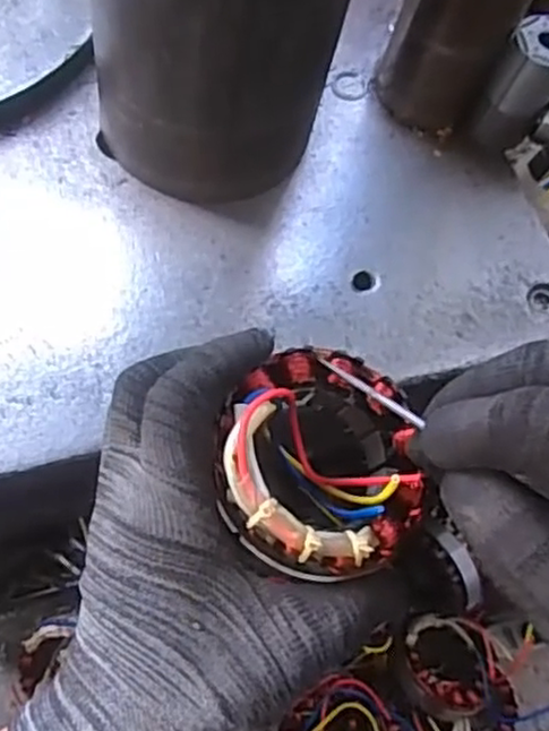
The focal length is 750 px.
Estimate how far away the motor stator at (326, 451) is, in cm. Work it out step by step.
Endpoints: (326, 349), (326, 582)
Real span: about 8.9 cm
Span in the image = 582 - 349 = 233 px
Distance from the camera = focal length * real span / span in the image = 750 * 8.9 / 233 = 28.6 cm
